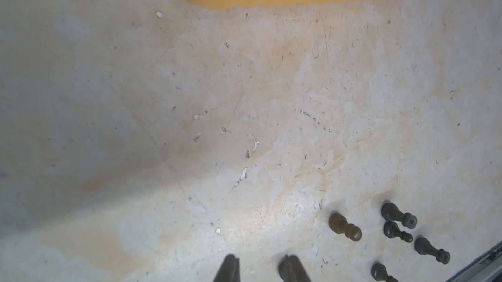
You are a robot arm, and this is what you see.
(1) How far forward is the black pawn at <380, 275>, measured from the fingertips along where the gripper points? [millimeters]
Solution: 74
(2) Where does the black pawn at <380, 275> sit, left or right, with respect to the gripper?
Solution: right
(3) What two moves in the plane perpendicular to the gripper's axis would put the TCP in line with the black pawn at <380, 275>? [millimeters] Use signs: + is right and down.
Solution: 122, 127
